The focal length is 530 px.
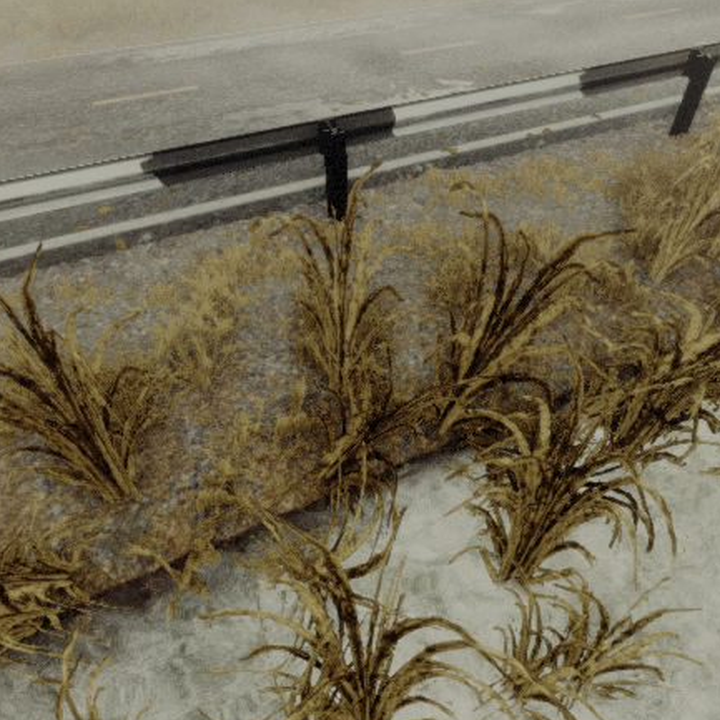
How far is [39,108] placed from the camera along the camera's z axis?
796cm

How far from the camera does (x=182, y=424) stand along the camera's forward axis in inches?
147

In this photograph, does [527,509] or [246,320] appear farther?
[246,320]

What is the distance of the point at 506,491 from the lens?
2423mm

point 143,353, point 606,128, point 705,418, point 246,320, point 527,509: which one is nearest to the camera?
point 527,509

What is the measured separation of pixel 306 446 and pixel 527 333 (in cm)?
172

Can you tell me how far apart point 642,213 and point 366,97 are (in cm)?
459

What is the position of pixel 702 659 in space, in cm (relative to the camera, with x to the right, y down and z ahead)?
(205, 180, 301)

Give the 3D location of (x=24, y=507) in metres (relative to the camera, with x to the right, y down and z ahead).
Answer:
(-2.11, 0.94, 3.24)

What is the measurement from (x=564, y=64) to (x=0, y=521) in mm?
10046

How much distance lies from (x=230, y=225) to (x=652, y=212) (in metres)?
4.32

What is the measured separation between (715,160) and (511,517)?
3285 mm

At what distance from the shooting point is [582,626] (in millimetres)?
2339

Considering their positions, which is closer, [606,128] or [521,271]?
[521,271]

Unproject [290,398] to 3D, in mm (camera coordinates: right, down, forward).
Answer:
(-521, 303, 3938)

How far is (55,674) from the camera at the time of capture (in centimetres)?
278

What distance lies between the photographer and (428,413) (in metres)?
3.56

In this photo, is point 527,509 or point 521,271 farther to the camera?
point 527,509

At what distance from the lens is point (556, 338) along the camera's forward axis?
4487mm

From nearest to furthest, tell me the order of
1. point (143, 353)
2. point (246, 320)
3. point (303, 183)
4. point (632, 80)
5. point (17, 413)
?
point (17, 413) < point (143, 353) < point (246, 320) < point (303, 183) < point (632, 80)

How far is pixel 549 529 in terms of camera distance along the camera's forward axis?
2706mm

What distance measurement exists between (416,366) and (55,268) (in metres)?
3.66

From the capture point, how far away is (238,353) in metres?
4.32
